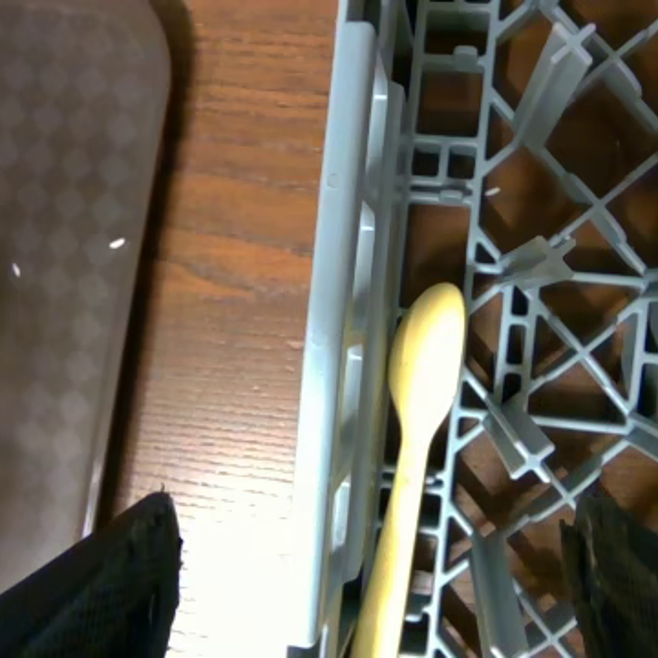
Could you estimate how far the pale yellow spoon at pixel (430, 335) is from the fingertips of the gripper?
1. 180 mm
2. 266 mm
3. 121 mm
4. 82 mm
3
